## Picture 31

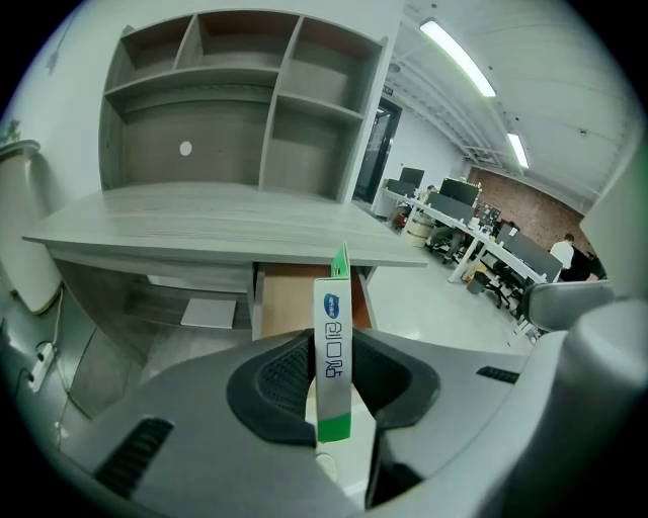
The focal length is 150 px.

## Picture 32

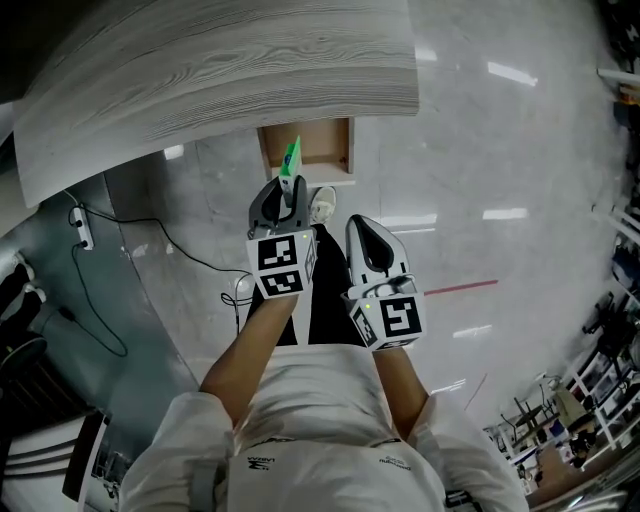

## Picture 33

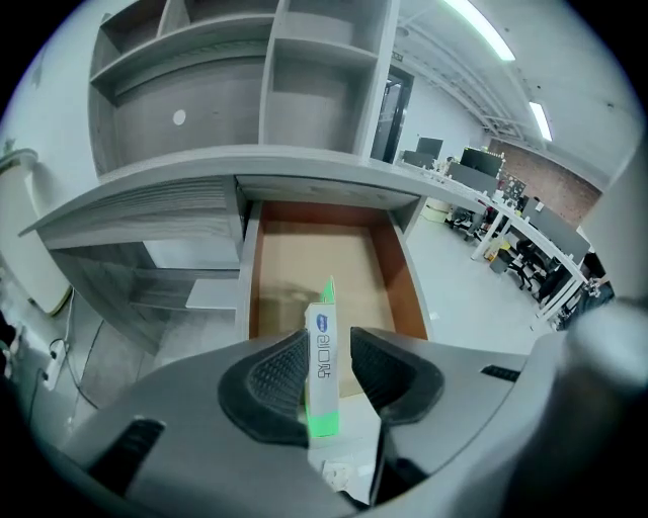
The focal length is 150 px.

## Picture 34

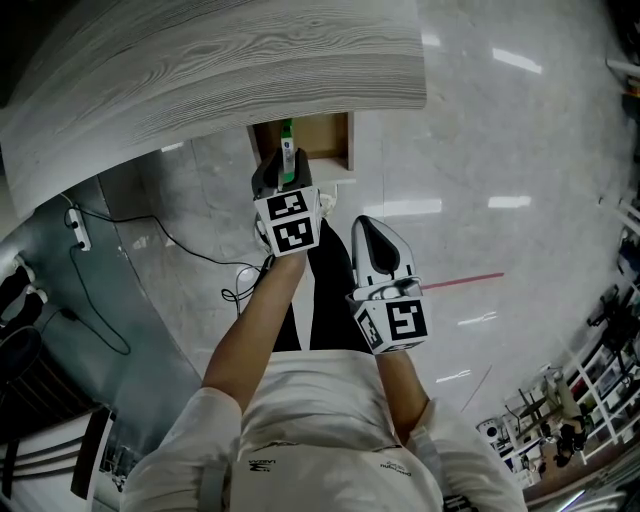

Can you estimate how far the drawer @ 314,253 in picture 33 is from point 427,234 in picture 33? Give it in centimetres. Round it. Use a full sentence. Going straight from point 427,234 in picture 33 to the drawer @ 314,253 in picture 33 covers 217 cm.
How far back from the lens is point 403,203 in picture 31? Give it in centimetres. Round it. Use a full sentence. In camera coordinates, point 403,203 in picture 31 has a depth of 309 cm.
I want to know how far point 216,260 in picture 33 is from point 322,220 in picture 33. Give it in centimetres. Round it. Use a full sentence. The distance separating point 216,260 in picture 33 and point 322,220 in picture 33 is roughly 48 cm.
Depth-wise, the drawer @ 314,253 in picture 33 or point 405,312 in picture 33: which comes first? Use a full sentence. Weighing the drawer @ 314,253 in picture 33 against point 405,312 in picture 33 for camera distance, the nearer is point 405,312 in picture 33.
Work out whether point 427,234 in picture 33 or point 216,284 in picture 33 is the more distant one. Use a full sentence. Looking at point 427,234 in picture 33 and point 216,284 in picture 33, the one further back is point 427,234 in picture 33.
